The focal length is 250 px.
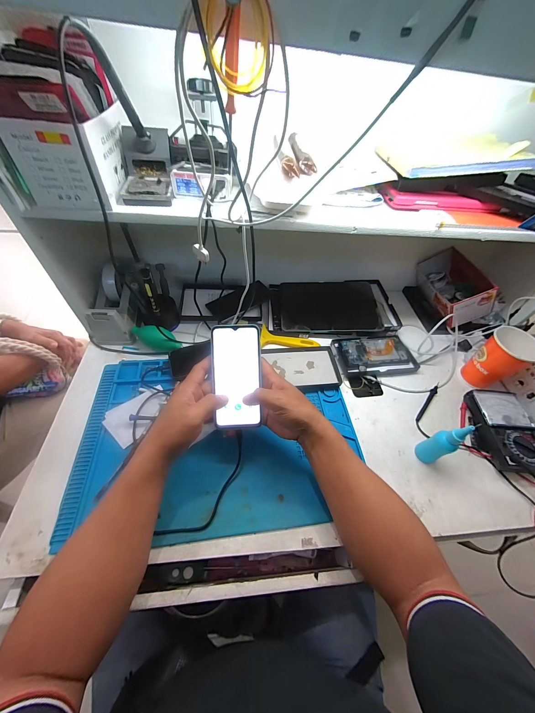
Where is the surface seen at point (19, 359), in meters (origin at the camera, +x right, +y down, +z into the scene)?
(-0.577, 0.008, 0.592)

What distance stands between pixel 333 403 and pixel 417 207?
390mm

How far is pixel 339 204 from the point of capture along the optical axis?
0.447 m

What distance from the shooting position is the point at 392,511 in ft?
1.066

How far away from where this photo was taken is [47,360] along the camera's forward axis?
2.119 feet

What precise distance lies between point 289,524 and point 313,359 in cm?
31.1

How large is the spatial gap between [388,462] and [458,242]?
0.583 m

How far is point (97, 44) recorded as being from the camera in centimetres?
24.5

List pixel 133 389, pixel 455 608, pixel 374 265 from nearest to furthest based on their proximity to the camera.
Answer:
pixel 455 608, pixel 133 389, pixel 374 265

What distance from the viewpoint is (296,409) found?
1.176 ft

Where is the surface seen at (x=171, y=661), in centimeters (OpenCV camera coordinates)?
(-15.2, 48.4, 40.4)

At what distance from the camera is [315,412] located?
367 millimetres

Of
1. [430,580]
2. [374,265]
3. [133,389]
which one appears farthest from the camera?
[374,265]

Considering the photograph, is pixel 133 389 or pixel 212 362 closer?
pixel 212 362

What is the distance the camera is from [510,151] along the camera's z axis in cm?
40.8

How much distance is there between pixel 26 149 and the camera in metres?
0.305

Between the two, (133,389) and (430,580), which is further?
(133,389)

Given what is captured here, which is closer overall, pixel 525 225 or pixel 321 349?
pixel 525 225

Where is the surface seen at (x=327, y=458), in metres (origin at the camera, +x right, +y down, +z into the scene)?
(0.085, 0.145, 0.360)

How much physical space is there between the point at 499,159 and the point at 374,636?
0.809m

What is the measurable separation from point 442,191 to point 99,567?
75.0 cm

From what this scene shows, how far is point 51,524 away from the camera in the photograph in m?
0.363

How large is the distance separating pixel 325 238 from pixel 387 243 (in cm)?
16.3
